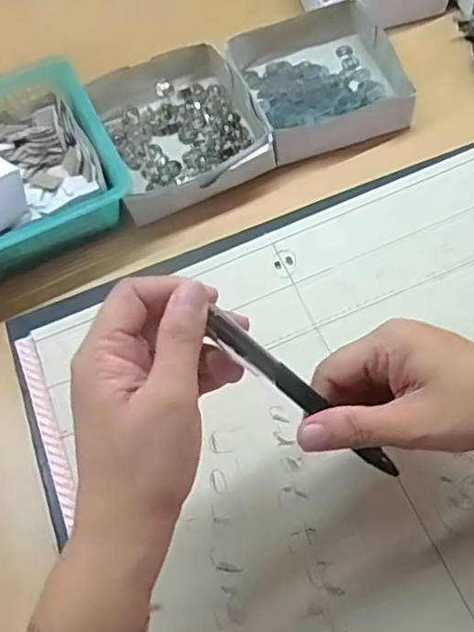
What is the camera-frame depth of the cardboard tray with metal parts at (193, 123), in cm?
51.9
